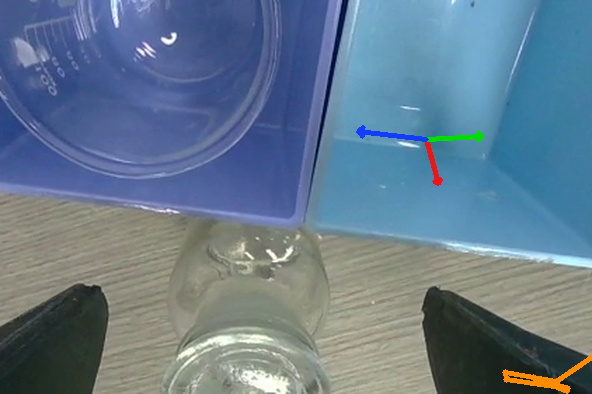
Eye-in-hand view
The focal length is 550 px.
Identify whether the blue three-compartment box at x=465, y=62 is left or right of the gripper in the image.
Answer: Right.
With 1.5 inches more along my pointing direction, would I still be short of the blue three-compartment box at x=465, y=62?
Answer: Yes.
